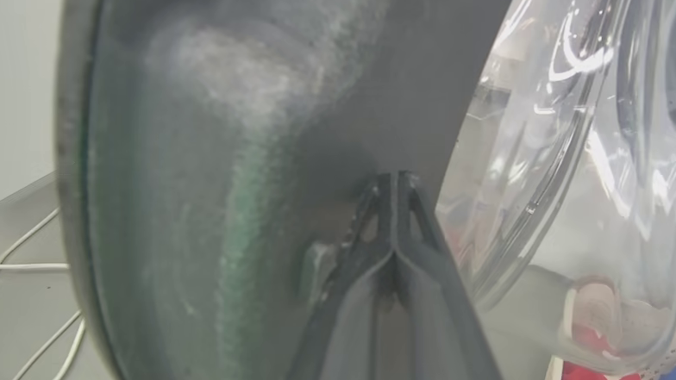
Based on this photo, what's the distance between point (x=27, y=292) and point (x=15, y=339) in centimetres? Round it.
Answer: 9 cm.
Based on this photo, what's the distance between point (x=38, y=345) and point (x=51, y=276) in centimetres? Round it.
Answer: 14 cm.
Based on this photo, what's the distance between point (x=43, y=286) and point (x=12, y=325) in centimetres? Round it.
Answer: 7 cm.
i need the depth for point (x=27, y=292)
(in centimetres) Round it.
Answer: 79 cm.
